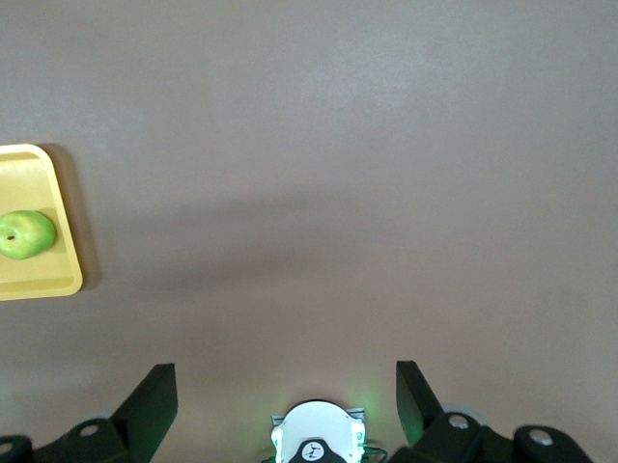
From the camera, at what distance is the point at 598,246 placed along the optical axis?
644 mm

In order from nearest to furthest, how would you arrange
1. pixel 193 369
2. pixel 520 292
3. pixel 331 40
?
pixel 331 40 < pixel 520 292 < pixel 193 369

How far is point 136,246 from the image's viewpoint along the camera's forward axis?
0.66 metres

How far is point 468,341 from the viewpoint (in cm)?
69.9

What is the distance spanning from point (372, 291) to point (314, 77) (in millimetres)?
377

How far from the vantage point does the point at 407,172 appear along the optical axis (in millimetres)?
617

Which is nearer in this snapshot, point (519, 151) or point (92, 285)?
point (519, 151)

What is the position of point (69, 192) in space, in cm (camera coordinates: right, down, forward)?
(-41.7, -7.0, 63.8)

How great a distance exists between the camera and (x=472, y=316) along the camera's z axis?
0.69 meters

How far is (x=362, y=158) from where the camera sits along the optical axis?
0.61m

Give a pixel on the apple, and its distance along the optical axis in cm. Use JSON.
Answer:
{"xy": [26, 235], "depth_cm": 59.0}

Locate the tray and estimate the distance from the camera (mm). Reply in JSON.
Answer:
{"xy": [47, 282], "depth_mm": 672}

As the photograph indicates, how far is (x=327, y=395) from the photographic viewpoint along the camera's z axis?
73.8cm

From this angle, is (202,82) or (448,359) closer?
(202,82)

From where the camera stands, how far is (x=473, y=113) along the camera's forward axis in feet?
1.94

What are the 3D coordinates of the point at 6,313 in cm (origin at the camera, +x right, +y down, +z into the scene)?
(-57.9, 15.4, 70.3)

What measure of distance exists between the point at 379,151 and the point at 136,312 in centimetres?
52.9

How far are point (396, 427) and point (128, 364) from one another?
550 millimetres

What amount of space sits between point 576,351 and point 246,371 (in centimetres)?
63.1
